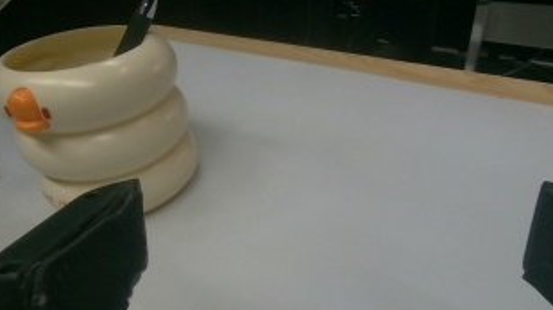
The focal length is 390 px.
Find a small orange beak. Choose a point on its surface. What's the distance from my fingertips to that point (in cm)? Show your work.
Where the fingertips would meet: at (325, 196), depth ~ 11.2 cm
Small orange beak: at (27, 106), depth ~ 18.6 cm
Ahead = object depth - fingertip depth = 18.6 - 11.2 = 7.4 cm
Right of the fingertips ~ -13.7 cm
Down from the fingertips ~ -3.9 cm
Total distance = sqrt(ahead**2 + right**2 + down**2) = sqrt(7.4**2 + (-13.7)**2 + (-3.9)**2) = 16.1 cm
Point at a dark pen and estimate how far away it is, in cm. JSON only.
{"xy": [136, 20], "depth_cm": 20.8}
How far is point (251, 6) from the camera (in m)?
1.381
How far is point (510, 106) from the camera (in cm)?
33.8
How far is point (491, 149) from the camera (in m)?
0.288
